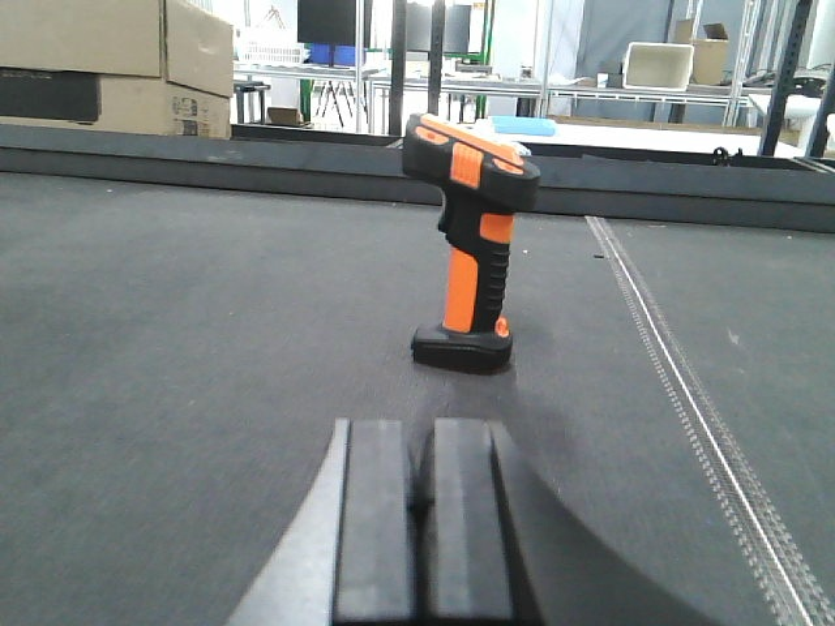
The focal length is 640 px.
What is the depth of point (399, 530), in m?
0.090
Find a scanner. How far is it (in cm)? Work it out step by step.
Location: (470, 249)
Edge pixels: (436, 365), (476, 129)
Size in the image = √((476 - 436)² + (365 - 129)²) = 239 px
Real size ≈ 17.9 cm
Depth = focal length · real size / size in the image = 640 · 17.9 / 239 = 47.9 cm
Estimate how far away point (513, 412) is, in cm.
44.7
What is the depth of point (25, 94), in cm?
105.5
